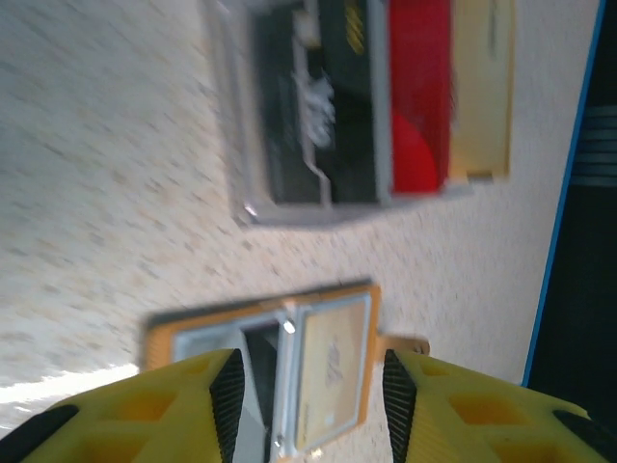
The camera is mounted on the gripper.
[request] From where this photo was taken, how far away is the beige card at (332,370) in meters? Answer in a sentence.
[reply] I'd estimate 0.234 m.
[request] Tell me the distance from the viewpoint to the spot at pixel (1,292). Report lengths in meters. Tell me briefly.
[reply] About 0.125 m from the camera.
[request] So how far away from us is the spot at pixel (225,355) in this picture in meters? Answer in a sentence.
[reply] It's roughly 0.083 m from the lens.
[request] whats closer to the camera the spot at pixel (545,415) or the spot at pixel (136,52)
Answer in a sentence.
[reply] The spot at pixel (545,415) is closer to the camera.
